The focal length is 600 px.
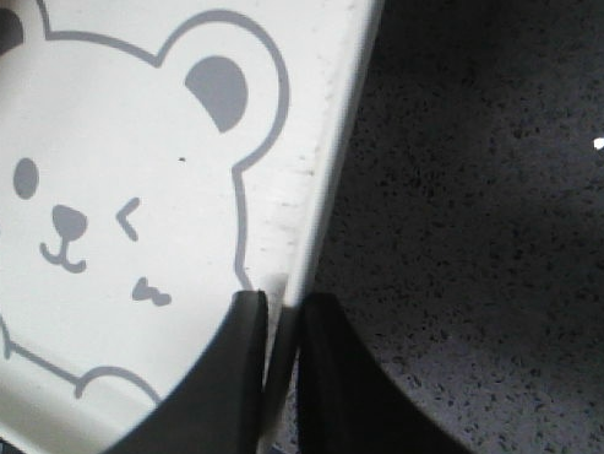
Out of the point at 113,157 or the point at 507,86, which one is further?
the point at 507,86

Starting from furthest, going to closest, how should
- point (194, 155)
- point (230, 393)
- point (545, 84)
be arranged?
point (545, 84), point (194, 155), point (230, 393)

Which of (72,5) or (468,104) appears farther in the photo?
(468,104)

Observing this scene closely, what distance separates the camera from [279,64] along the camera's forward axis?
0.12 meters

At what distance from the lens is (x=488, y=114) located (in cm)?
18.8

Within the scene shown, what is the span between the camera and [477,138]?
19.0 cm

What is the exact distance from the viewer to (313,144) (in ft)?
0.39

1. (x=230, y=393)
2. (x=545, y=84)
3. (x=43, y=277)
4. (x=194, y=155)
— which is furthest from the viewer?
(x=545, y=84)

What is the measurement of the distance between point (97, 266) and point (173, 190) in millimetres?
29

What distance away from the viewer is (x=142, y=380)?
144 mm

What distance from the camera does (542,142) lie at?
18.2cm

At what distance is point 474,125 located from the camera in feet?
0.62

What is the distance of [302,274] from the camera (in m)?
0.11

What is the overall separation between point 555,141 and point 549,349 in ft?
0.20

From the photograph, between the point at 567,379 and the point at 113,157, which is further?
the point at 567,379

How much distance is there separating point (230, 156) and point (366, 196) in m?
0.09

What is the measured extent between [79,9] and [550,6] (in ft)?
0.43

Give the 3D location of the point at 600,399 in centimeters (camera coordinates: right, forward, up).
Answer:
(8.6, 18.2, -4.9)

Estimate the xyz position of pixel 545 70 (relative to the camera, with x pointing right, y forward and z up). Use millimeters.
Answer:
(72, 180, 46)

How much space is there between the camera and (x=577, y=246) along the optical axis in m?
0.18

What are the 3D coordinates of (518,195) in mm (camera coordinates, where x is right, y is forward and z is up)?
(66, 187, 10)

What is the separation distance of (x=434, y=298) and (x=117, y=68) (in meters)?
0.12

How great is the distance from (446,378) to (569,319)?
1.67 inches
